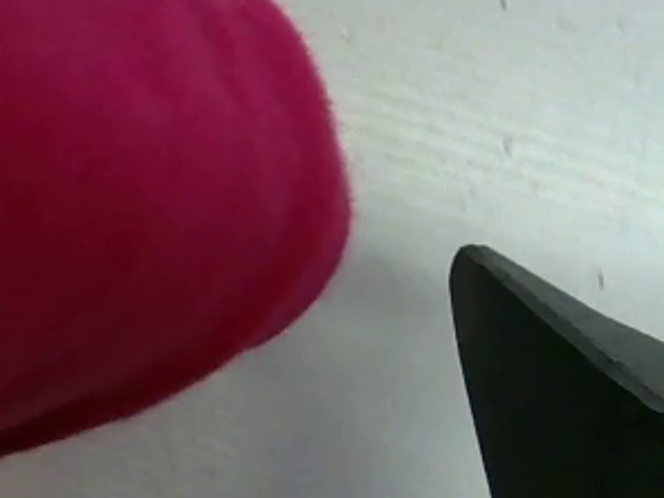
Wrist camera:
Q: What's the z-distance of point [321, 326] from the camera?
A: Close to 23.5 centimeters.
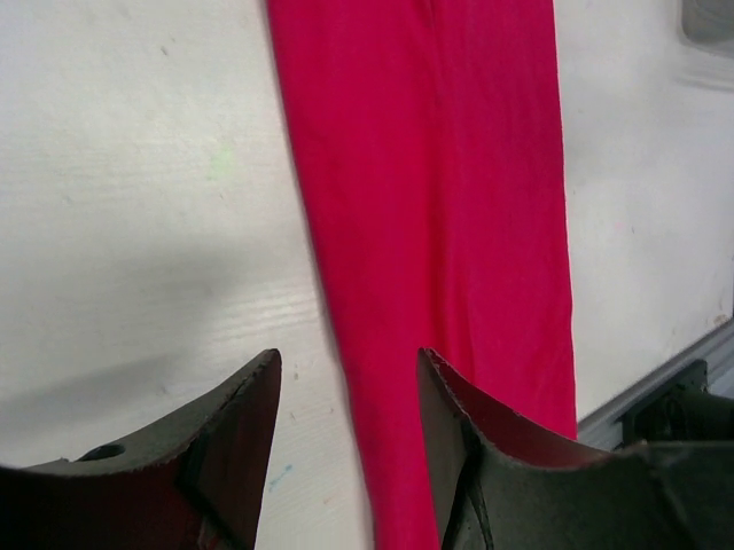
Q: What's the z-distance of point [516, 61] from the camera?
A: Close to 30.6 centimeters.
